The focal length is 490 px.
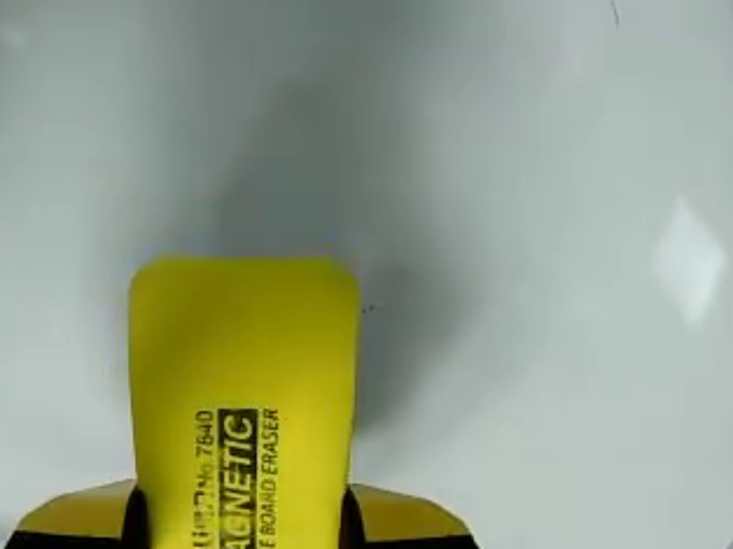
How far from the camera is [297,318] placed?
0.307ft

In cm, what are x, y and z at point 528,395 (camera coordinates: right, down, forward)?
(5.8, 4.1, 16.3)

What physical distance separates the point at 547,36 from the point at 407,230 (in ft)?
0.325

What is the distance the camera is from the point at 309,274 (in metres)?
0.094

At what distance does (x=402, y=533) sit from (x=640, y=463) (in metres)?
0.151

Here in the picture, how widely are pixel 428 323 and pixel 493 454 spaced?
0.174 ft

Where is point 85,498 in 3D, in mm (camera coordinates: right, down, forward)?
(-52, 44, 76)

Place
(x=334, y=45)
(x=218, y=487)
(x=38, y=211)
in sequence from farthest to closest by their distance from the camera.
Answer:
(x=334, y=45)
(x=38, y=211)
(x=218, y=487)

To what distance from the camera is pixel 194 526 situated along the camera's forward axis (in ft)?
0.284

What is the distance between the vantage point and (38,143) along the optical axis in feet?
0.424

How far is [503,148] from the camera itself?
0.528ft

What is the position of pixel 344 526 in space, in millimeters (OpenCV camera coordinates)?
(-2, 52, 93)

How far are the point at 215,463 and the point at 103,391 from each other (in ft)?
0.227

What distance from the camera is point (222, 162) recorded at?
0.466ft

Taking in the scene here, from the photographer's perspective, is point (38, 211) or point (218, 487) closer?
point (218, 487)

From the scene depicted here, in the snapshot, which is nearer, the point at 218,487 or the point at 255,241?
the point at 218,487

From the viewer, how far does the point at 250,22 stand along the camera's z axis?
144 mm

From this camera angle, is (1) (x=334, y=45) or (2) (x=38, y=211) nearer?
(2) (x=38, y=211)

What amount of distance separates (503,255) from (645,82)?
0.110m

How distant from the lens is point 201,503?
0.285 ft

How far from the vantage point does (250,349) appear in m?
0.091

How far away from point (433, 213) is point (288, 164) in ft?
0.157

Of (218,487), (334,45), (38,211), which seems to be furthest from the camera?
(334,45)
